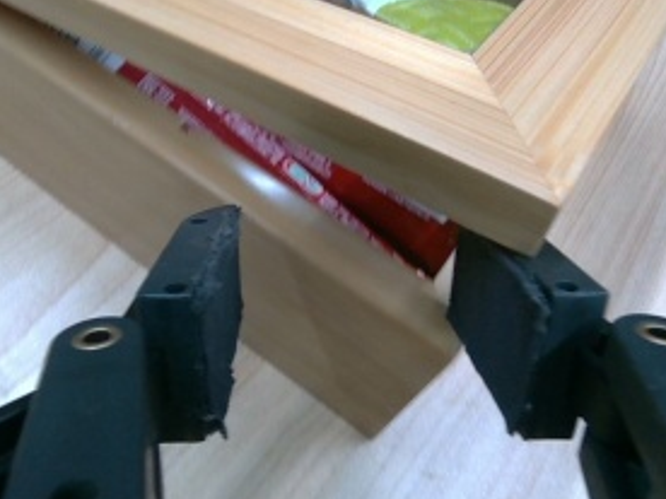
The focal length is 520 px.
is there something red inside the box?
yes, there is
Estimate the camera's range to the surface at 264,478.
Looks like 6.0 in.
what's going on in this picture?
a black two-fingered gripper is at the corner of a light wooden box whose framed lid is slightly open, with red packaging showing inside.
What's the depth of the surface at 532,285 in this frame?
The camera is 3.0 in from the surface at 532,285.
Let me know the depth of the slightly raised lid seen at 310,80.
Somewhere near 3.4 in.
Please tell me the depth of the surface at 339,490 as seen from the camera.
That's 6.1 in.
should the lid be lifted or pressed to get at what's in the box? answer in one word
lifted
